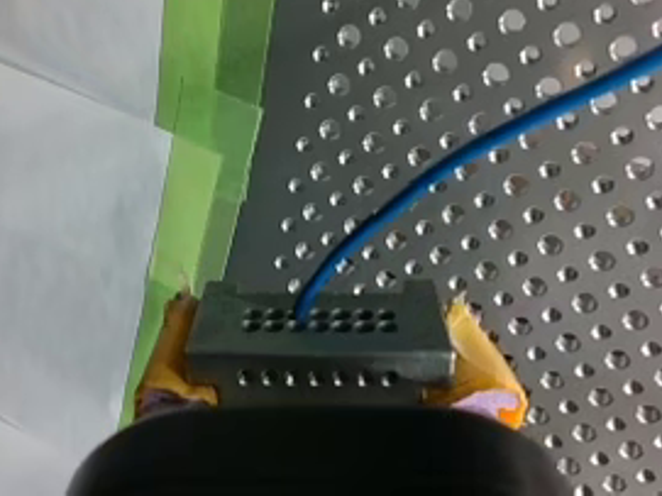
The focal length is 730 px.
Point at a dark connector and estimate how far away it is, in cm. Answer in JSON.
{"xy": [321, 333], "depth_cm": 11.9}
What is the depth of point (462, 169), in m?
0.30
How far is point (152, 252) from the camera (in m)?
0.37
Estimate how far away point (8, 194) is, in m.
0.40
